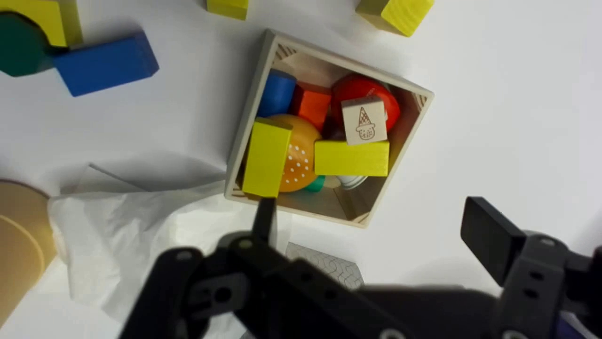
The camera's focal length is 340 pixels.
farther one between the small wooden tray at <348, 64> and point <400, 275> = point <400, 275>
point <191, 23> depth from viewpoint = 27.6 cm
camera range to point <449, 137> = 36.7 cm
